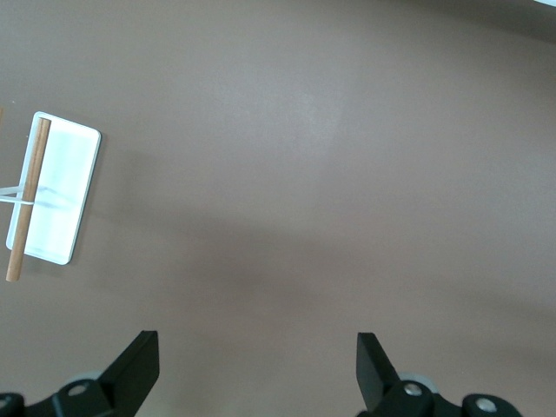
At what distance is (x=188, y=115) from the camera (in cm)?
54.1

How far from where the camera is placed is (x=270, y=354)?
1.995 ft

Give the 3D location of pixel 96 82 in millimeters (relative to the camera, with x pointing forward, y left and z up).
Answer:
(532, 293, 208)

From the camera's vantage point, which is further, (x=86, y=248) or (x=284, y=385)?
(x=284, y=385)

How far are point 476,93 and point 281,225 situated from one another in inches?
15.12

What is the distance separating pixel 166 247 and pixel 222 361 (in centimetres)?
23.3

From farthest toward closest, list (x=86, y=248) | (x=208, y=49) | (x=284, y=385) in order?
1. (x=284, y=385)
2. (x=86, y=248)
3. (x=208, y=49)

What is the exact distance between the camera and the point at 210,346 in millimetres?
605

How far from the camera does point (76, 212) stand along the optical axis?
1.827ft

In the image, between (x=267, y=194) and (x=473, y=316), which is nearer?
(x=267, y=194)

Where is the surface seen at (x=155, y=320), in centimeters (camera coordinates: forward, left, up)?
(59.6, 22.3, -19.2)

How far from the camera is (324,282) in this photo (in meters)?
0.59

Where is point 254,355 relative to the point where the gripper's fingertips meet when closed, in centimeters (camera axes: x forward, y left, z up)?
(44.4, 3.6, -19.8)

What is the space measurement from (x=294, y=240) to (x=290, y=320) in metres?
0.15

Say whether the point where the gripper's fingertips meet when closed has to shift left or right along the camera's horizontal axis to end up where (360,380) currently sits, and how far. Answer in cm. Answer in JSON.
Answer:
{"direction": "right", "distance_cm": 4.4}

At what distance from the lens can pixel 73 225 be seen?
1.837 feet

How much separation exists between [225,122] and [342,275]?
326 mm

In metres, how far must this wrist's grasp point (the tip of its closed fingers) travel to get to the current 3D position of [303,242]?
0.41

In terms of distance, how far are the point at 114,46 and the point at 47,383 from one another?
60.5 cm

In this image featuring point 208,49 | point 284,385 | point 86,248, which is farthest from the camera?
point 284,385

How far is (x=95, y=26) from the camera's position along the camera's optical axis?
52.0cm

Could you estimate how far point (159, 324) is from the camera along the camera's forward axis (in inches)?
23.50

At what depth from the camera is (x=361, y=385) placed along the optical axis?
14.0 centimetres

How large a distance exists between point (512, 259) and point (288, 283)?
394 millimetres

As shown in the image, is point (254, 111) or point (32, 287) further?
point (32, 287)

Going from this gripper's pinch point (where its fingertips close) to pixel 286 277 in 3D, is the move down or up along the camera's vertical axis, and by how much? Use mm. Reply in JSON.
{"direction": "down", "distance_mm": 51}

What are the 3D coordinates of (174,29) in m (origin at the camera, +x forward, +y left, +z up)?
(0.522, 0.166, 0.285)
